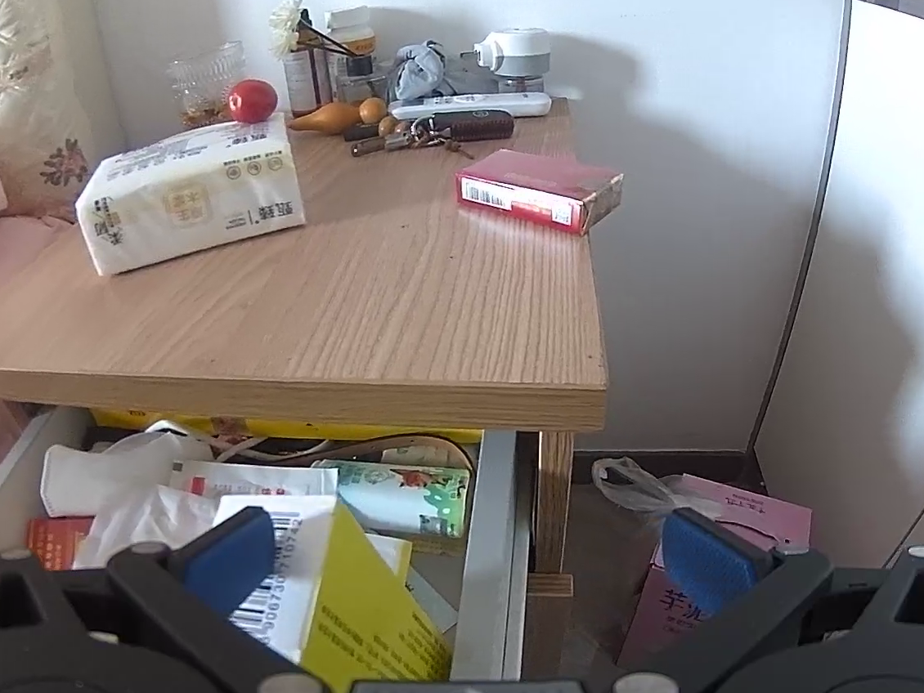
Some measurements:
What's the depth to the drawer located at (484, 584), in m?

0.237 m

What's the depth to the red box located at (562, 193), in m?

0.309 m

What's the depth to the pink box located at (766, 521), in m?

0.552 m

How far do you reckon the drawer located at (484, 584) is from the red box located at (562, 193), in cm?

19.8 cm

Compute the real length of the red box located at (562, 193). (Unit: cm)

9.1 cm

